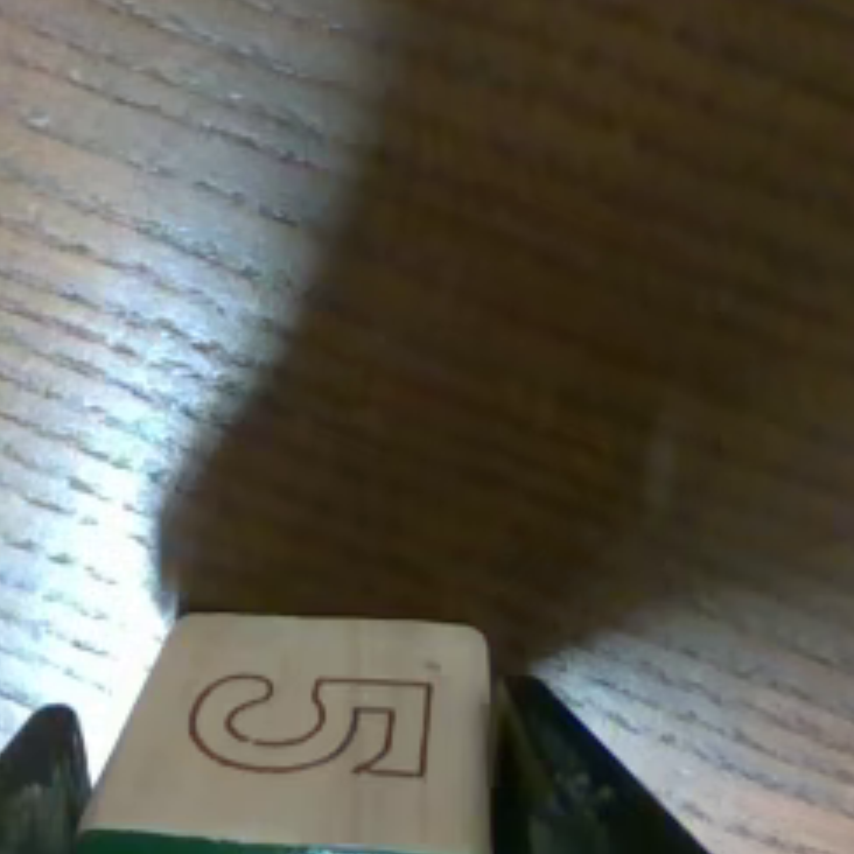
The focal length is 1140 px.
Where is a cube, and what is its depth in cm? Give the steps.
Position in the image: (285, 834)
Endpoints: (89, 812), (488, 812)
Apparent size = 488 − 89 = 399 px
Physical size ≈ 2.8 cm
Distance from the camera = focal length × physical size / apparent size = 1140 × 2.8 / 399 = 8.0 cm
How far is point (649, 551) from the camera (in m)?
0.099
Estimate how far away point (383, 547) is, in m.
0.104
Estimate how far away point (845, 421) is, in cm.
9.2
